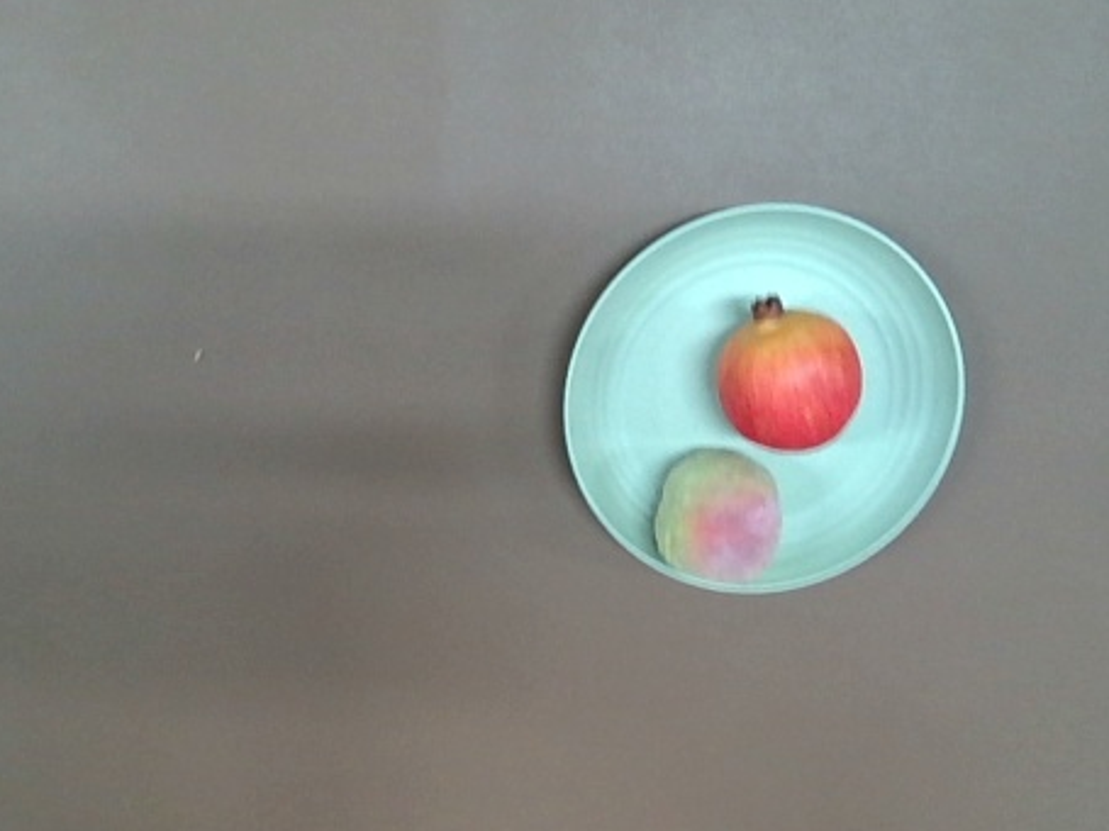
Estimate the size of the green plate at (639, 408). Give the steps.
Real span ≈ 22.4 cm
Edge pixels: (566, 397), (963, 397)
Span in the image = 963 - 566 = 397 px
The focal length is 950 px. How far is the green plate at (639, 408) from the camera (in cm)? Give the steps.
Depth = focal length · real span / span in the image = 950 · 22.4 / 397 = 53.6 cm
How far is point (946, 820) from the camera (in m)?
0.649
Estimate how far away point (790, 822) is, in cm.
65.9
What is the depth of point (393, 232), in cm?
53.5
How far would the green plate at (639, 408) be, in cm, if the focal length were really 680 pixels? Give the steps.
Depth = focal length · real span / span in the image = 680 · 22.4 / 397 = 38.4 cm
